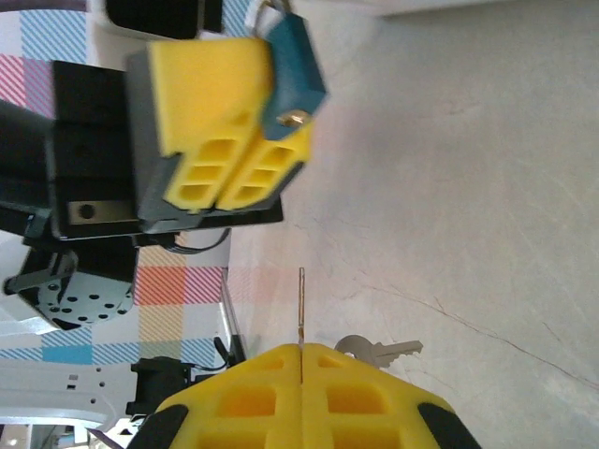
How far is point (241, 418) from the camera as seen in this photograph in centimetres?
6.1

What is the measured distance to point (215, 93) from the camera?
0.100 metres

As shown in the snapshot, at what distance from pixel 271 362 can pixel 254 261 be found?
0.406 meters

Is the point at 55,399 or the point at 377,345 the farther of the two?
the point at 55,399

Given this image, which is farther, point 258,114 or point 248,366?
point 258,114

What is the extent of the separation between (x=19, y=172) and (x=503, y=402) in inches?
9.46

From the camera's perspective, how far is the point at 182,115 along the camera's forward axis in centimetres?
10.1

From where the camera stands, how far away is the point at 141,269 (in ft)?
2.357

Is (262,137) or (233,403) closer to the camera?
(233,403)

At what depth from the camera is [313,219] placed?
0.947 ft

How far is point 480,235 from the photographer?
132 millimetres

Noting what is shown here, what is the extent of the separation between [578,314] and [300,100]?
95 millimetres

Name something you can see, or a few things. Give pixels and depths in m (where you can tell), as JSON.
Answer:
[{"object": "key", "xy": [299, 301]}, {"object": "keyhole", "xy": [297, 118], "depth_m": 0.104}, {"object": "padlock", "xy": [298, 76], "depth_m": 0.094}]

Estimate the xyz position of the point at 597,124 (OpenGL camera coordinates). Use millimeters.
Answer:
(80, 27, -96)

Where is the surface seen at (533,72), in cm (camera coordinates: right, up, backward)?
(7.5, 4.8, -11.4)

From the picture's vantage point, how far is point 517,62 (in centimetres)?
12.0

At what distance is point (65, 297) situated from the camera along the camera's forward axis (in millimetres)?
241

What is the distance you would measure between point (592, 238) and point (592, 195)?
0.011m
